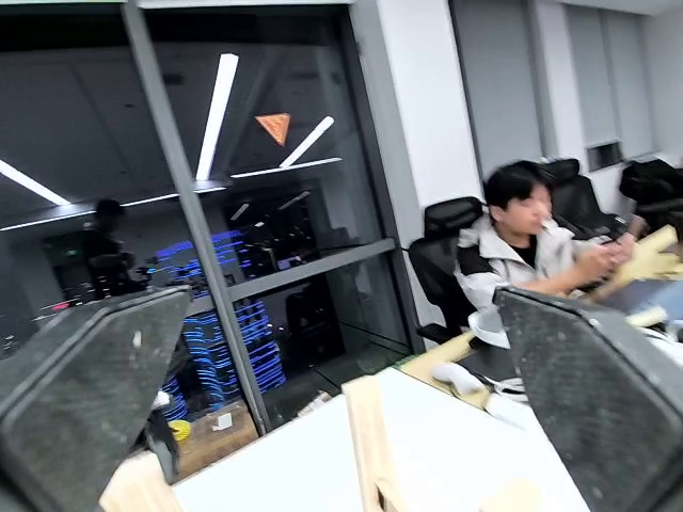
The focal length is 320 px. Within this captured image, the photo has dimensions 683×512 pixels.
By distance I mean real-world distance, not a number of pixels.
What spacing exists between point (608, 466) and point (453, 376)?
709mm

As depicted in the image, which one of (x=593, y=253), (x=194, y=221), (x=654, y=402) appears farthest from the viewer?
(x=194, y=221)

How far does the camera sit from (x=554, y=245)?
1.175 m

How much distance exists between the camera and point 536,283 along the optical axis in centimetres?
109.3

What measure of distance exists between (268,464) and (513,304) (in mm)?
659

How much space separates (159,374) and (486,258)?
123.7 cm

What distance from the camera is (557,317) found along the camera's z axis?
6.7 centimetres

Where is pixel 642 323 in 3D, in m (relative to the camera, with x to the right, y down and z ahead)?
(0.636, 0.103, 0.679)

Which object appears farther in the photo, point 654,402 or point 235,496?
point 235,496

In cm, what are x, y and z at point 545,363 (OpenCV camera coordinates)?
(4.4, 1.9, 7.0)

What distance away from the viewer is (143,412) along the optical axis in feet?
0.232

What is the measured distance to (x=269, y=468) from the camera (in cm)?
59.6

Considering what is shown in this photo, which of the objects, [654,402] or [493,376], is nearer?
[654,402]

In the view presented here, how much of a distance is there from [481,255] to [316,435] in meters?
0.861

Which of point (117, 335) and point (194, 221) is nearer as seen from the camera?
point (117, 335)

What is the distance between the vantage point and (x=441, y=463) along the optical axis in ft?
1.670

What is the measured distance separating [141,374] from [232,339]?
1735 mm

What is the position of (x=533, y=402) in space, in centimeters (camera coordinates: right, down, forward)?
(4.4, 2.9, 7.4)

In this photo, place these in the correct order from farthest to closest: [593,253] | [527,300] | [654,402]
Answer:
1. [593,253]
2. [527,300]
3. [654,402]

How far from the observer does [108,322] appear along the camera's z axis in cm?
6.2

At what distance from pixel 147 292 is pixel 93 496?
0.040 metres

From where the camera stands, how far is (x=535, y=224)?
1.134m

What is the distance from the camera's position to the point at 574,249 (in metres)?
1.165
